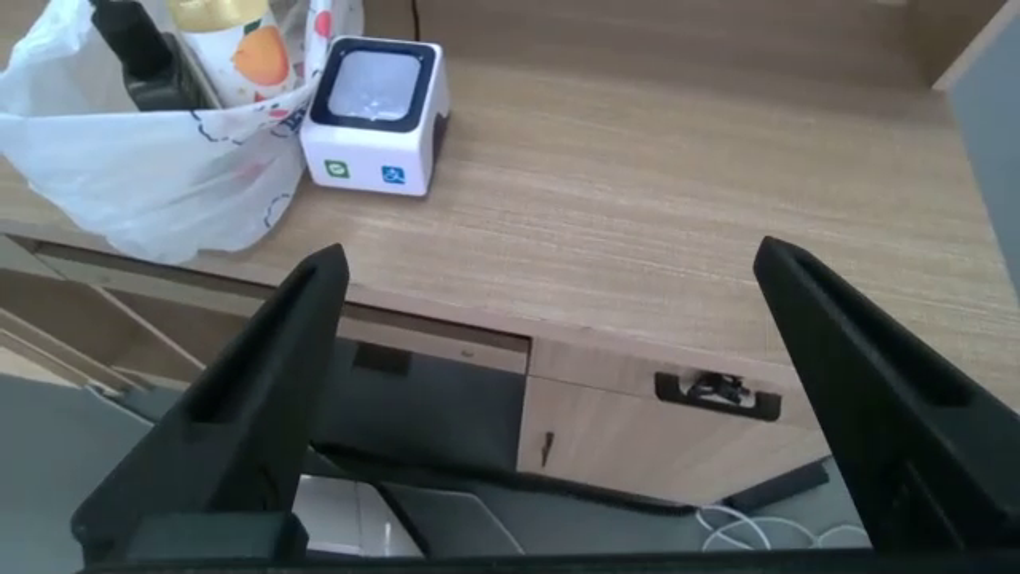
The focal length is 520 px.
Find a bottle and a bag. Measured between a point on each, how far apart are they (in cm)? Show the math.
Bottle: at (161, 85), depth ≈ 35.4 cm
Bag: at (168, 180), depth ≈ 32.9 cm
Gap across the image ≈ 7.4 cm
Depth gap = 35.4 - 32.9 = 2.5 cm
Distance = sqrt(gap across the image^2 + depth gap^2) = sqrt(7.4^2 + 2.5^2) = 7.8 cm
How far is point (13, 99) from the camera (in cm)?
29.7
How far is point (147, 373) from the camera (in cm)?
99.5
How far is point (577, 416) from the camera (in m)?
0.618
